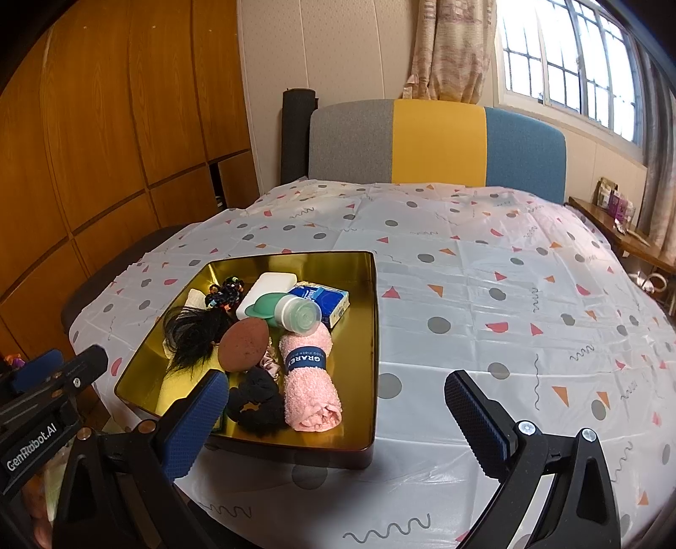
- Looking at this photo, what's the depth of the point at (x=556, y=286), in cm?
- ~35.8 cm
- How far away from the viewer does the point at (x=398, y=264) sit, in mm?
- ~433 mm
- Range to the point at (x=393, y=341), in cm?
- ~30.3 cm
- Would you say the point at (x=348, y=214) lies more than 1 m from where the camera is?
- no
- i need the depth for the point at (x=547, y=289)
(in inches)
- ~14.0 in
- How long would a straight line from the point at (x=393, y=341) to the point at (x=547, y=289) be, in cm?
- ~32.5 cm
